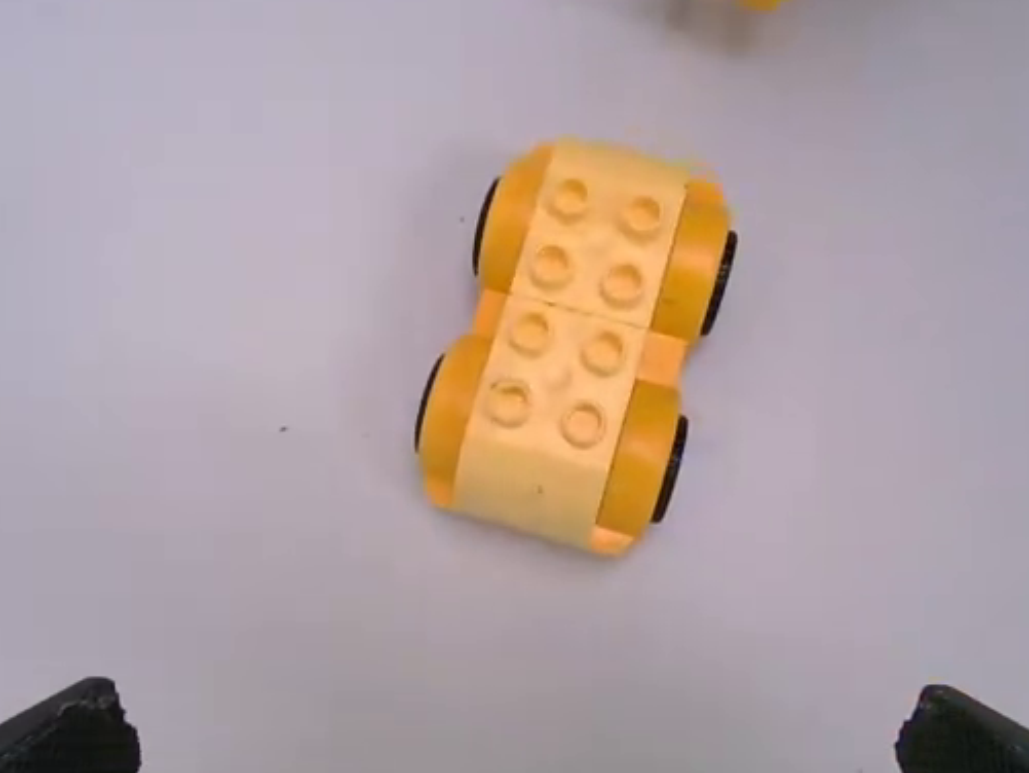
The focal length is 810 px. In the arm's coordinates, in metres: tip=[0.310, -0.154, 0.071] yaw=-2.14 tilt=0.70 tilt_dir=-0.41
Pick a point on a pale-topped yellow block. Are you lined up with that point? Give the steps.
Pale-topped yellow block: pixel (596, 253)
Going straight down, the gripper lands at: (573, 676)
Gap right in the picture ≈ 0.010 m
Gap up in the picture ≈ 0.092 m
Picture right, in the arm's axes = (cos(yaw), sin(yaw)) = (cos(-2.14), sin(-2.14)) = (-0.539, -0.842)
Picture up, in the arm's axes = (-sin(yaw), cos(yaw)) = (0.842, -0.539)
Move = gap right * picture right + gap up * picture up = 0.010 * (-0.539, -0.842) + 0.092 * (0.842, -0.539) = (0.072, -0.058) m
New position = tip + move = (0.310, -0.154) + (0.072, -0.058) = (0.382, -0.212) m
Distance to move = sqrt(0.072^2 + (-0.058)^2) = 0.092 m
Lined up (within 0.02 m)? 0.092 >= 0.02, so no
